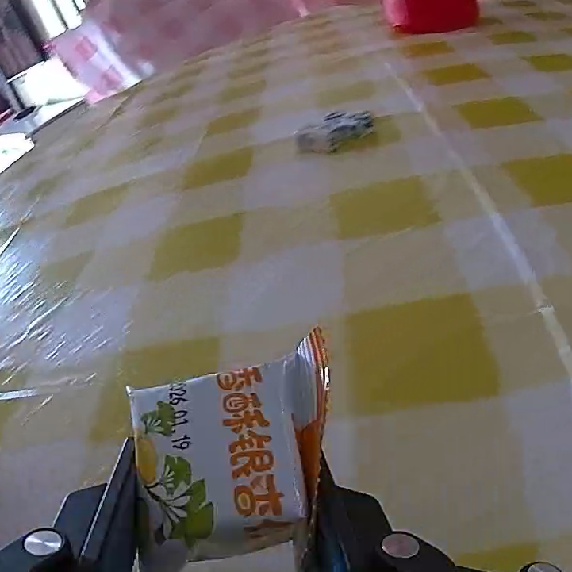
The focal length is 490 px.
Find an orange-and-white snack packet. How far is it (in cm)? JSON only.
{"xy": [228, 447], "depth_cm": 9.7}
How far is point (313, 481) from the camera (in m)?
0.091
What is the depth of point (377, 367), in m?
0.182
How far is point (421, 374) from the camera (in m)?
0.171
